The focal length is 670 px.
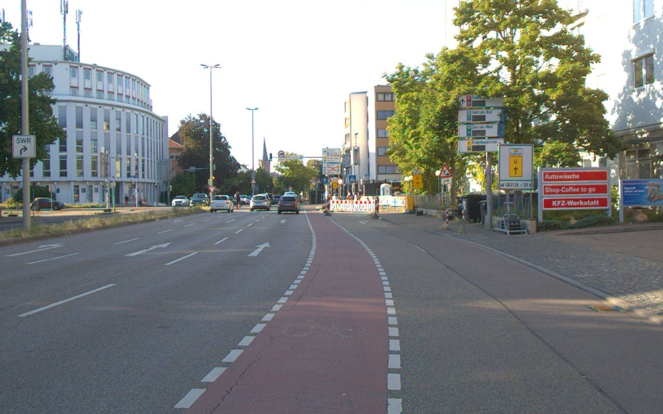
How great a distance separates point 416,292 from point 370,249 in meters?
8.03

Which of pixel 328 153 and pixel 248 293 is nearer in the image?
pixel 248 293

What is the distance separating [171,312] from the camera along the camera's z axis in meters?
8.84

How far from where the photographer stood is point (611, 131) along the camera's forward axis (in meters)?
25.3

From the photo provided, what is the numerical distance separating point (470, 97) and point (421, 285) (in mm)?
16586

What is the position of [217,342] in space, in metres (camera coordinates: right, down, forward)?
(-1.19, 1.35, 7.04)

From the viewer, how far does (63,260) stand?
622 inches

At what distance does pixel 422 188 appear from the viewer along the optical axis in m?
54.6

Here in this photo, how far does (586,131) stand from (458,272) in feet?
46.7

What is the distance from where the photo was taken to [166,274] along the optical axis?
1289cm

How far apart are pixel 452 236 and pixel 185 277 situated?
1307cm

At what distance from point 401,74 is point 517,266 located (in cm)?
2846

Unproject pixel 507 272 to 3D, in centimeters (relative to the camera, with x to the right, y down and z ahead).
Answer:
(350, 125, 1321)

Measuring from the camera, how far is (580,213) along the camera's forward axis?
87.0 ft

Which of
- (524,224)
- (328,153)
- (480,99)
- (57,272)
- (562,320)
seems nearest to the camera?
(562,320)

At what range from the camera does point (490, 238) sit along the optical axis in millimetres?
21150

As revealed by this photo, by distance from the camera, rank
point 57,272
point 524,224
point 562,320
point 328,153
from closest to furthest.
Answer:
point 562,320 < point 57,272 < point 524,224 < point 328,153

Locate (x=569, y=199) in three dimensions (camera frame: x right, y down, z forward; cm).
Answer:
(848, -26, 2349)

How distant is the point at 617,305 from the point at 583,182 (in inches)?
587

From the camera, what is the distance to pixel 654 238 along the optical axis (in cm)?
1903

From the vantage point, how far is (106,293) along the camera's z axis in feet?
34.6

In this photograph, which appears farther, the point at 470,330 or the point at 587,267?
the point at 587,267

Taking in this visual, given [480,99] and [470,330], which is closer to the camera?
[470,330]
